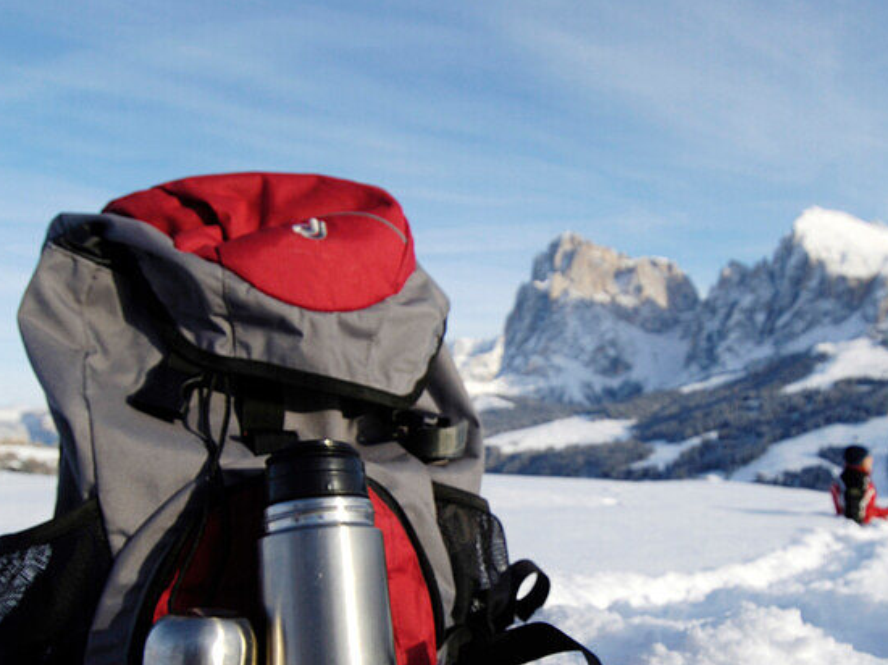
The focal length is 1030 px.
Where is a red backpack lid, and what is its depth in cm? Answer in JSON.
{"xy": [288, 233], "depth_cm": 78.1}
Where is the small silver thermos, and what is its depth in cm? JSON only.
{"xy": [325, 633], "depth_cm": 62.0}
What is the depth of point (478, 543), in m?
0.897
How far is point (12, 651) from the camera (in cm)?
72.2
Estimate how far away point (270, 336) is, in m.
0.759
